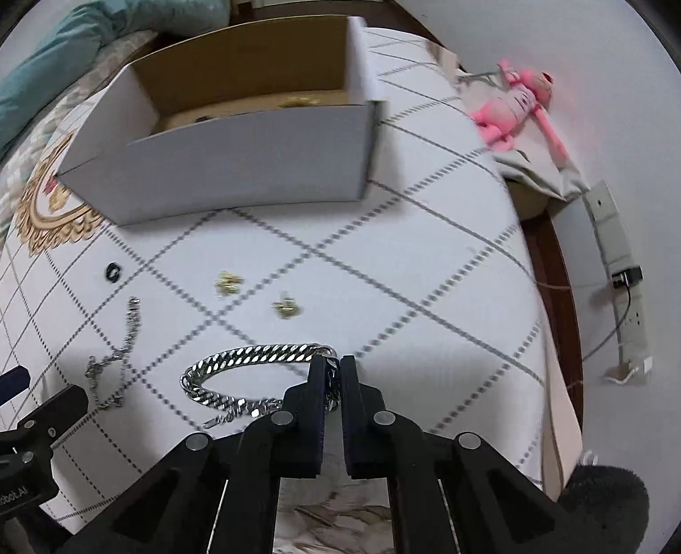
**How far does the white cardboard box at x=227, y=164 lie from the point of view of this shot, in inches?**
Maybe 5.2 in.

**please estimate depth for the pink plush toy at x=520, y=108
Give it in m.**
Estimated at 0.467 m.

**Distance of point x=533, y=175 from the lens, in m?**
Around 0.443 m.

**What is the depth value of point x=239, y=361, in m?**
It's about 0.117 m away.

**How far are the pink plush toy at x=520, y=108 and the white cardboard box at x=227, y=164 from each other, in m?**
That's roughly 0.695 m.

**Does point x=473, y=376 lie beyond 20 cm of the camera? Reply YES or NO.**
NO

